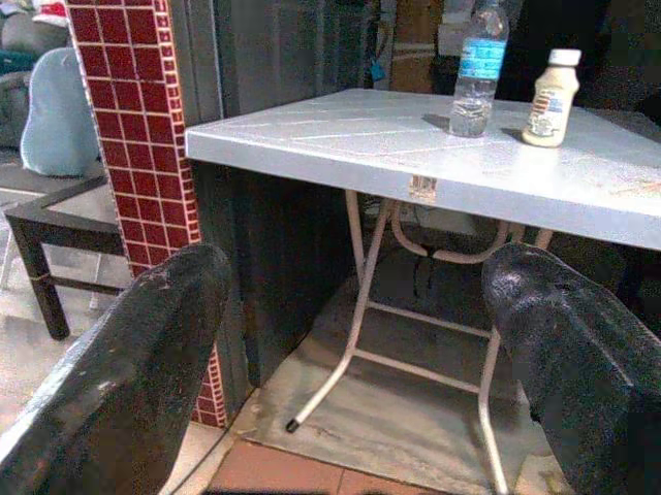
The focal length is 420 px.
the depth at the surface at [338, 132]? -> 0.642 metres
Along the viewing direction, how far away is the surface at [548, 225]? -> 0.458 metres
At what distance from the camera does the surface at [447, 415] appear? -> 1.036 metres
I'd like the distance from the camera to the surface at [171, 199]. -> 0.691 metres
distance camera the surface at [168, 54] -> 0.579 metres
checking depth order, the surface at [502, 163] or the surface at [601, 326] nearer the camera? -> the surface at [601, 326]
Give me the direct distance from the surface at [548, 225] to the surface at [601, 326]. -> 0.434 metres
